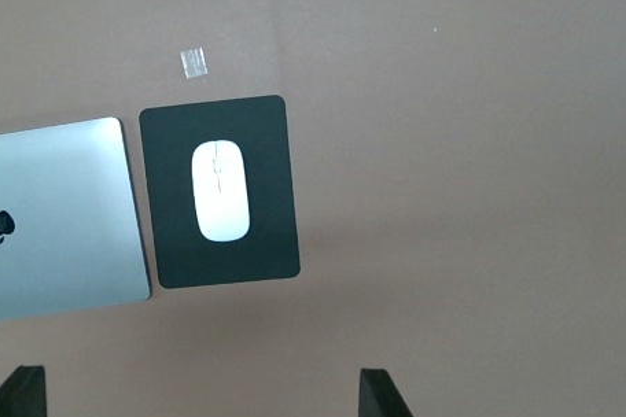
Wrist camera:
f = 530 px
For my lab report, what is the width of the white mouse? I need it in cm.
Approximately 5.8 centimetres.

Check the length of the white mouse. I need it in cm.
Approximately 11.3 centimetres.

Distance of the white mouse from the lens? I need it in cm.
Approximately 59.4 centimetres.

